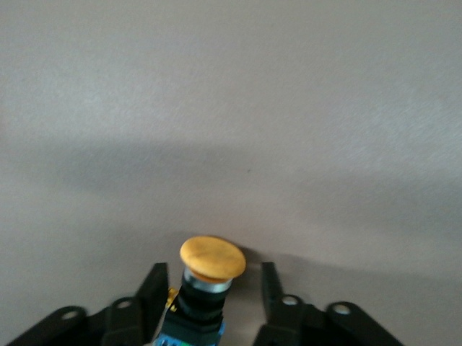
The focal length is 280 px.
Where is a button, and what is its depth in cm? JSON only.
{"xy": [211, 258], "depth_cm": 15.5}
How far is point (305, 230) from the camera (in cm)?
17.0
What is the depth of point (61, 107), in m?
0.187
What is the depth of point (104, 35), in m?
0.178
